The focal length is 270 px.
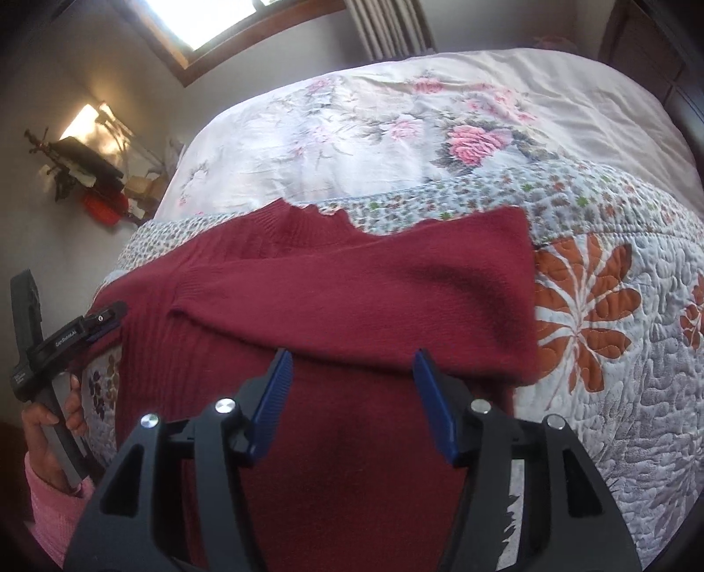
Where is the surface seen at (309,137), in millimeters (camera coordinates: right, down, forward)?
(-126, -428, 672)

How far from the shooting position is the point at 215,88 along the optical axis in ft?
4.514

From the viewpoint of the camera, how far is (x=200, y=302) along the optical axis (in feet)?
0.836

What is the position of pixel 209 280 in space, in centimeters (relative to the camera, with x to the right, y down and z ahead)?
(-16.8, -0.9, 28.3)

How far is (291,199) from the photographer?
0.605 m

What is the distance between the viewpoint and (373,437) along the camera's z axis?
14.9 cm

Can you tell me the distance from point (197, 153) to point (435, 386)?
4.261 ft

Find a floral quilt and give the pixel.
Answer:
[617, 329]

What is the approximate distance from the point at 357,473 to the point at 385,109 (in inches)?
31.02

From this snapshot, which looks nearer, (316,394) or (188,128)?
(316,394)

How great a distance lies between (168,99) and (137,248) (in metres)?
2.023

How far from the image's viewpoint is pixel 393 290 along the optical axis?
8.15 inches

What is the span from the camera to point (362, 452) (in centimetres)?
14.6

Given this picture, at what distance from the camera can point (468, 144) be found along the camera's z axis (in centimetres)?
46.3

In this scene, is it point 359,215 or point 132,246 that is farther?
point 132,246

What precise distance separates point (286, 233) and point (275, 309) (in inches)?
5.72

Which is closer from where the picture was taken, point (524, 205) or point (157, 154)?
point (524, 205)

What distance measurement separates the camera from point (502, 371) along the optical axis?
0.126 metres
